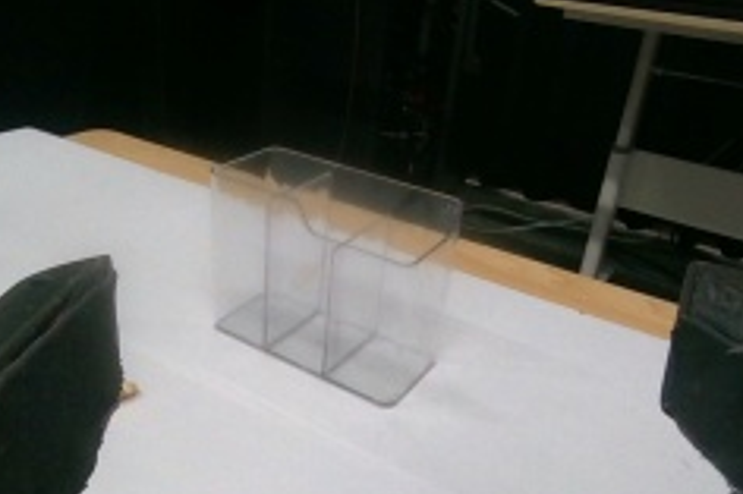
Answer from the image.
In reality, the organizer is 13.4 centimeters wide.
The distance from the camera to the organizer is 34.3 centimeters.
